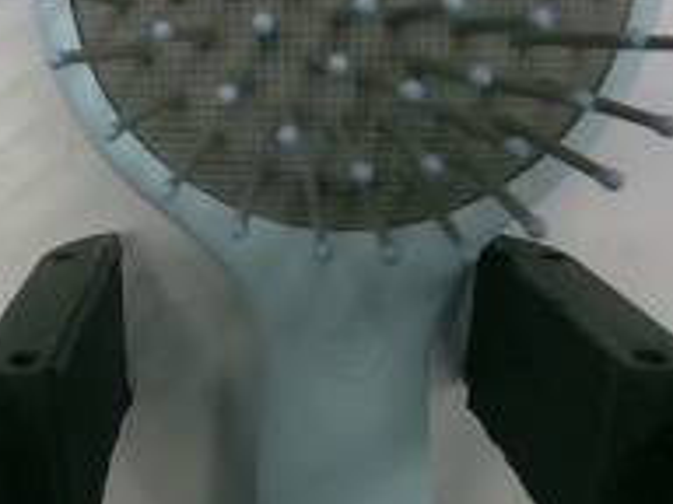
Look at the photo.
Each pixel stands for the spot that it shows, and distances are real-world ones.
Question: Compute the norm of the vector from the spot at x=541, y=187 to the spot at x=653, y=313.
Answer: Roughly 4.1 cm.

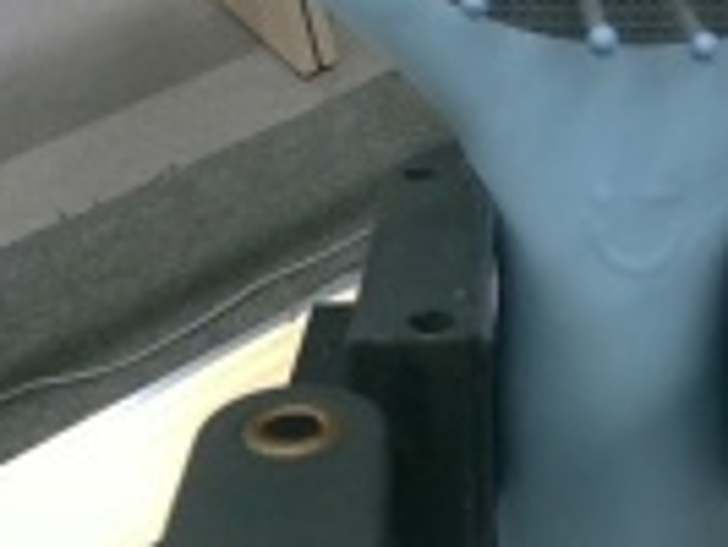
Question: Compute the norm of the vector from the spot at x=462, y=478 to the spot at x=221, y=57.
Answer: Roughly 194.8 cm.

